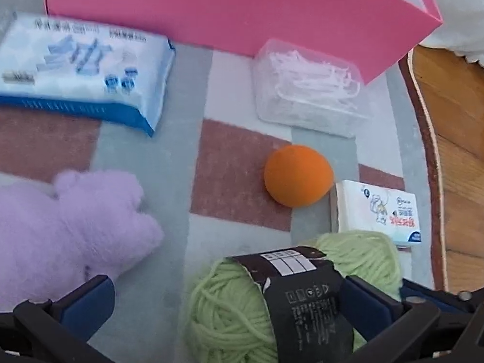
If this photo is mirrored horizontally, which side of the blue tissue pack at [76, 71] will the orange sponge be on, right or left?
left
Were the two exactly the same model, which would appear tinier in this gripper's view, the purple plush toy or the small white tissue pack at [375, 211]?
the small white tissue pack
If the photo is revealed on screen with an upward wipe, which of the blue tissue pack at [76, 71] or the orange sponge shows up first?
the orange sponge
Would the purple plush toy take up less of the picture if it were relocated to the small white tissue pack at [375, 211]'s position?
yes
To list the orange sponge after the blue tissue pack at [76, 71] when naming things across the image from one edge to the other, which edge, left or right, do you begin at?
left
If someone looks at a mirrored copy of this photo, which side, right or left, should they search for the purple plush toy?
right
